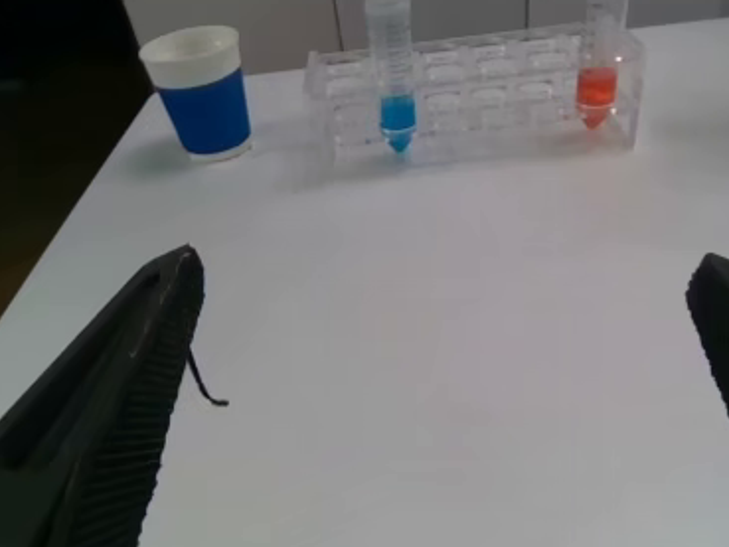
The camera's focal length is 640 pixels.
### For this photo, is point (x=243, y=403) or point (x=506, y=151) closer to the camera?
point (x=243, y=403)

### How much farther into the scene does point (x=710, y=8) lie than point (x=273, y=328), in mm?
701

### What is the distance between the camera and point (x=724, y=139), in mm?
462

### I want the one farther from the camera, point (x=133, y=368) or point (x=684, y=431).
point (x=684, y=431)

